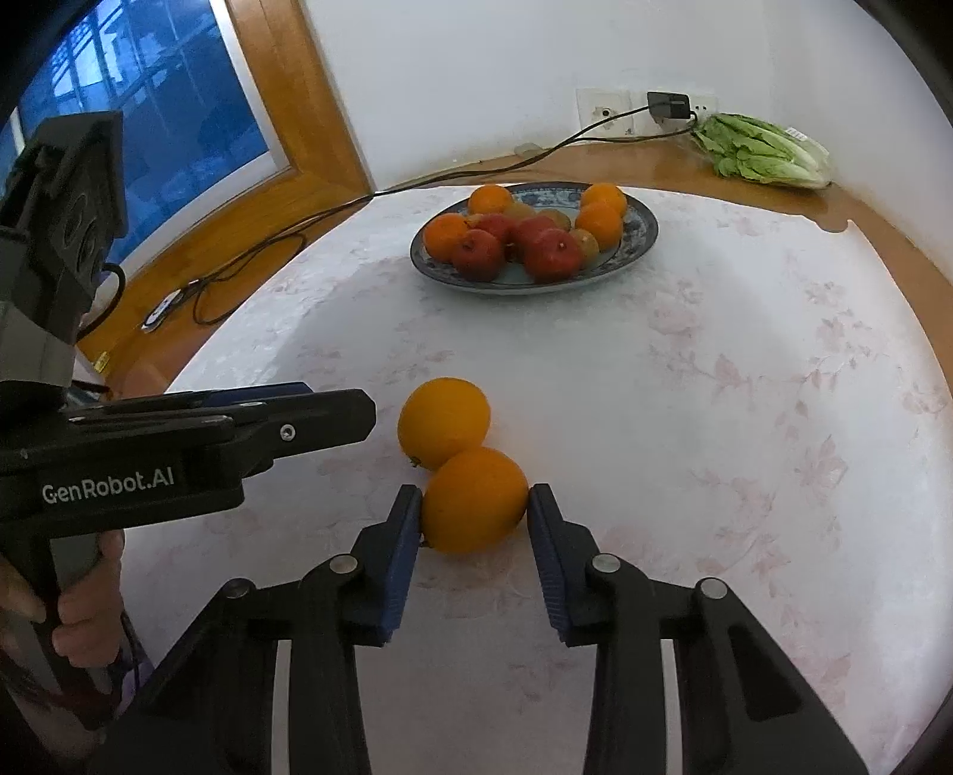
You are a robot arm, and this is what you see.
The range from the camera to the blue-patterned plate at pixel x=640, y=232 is 8 in.
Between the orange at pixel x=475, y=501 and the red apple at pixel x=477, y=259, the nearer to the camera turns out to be the orange.
